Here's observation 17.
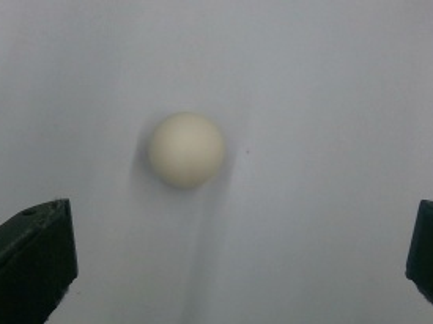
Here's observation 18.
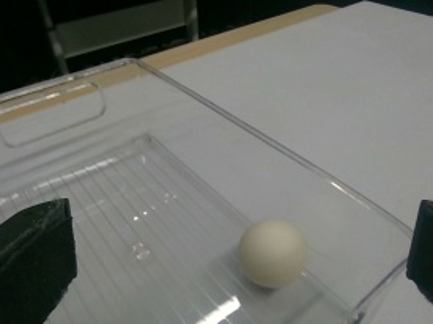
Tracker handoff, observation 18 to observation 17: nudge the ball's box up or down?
up
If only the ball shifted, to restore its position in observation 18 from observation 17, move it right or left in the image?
right
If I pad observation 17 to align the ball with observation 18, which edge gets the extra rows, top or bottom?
top
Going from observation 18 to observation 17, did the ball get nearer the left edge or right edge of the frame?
left edge
